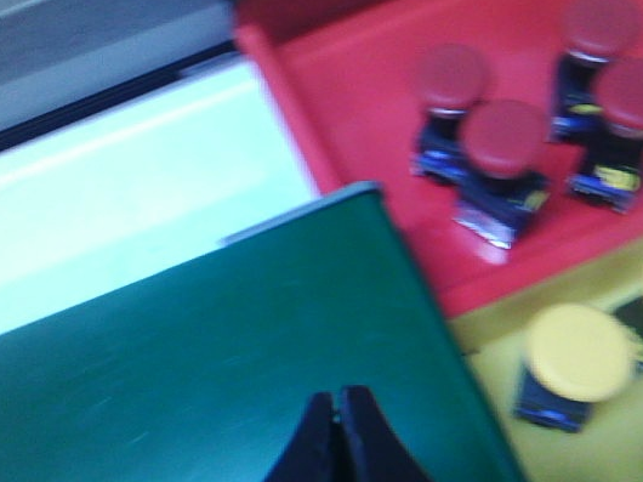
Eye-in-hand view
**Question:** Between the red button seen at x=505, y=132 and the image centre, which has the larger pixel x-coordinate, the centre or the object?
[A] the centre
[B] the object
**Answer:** [B] the object

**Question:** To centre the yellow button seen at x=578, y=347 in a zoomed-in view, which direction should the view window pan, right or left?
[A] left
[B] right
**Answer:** [B] right

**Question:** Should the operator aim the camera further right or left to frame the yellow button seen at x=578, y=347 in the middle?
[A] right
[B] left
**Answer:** [A] right

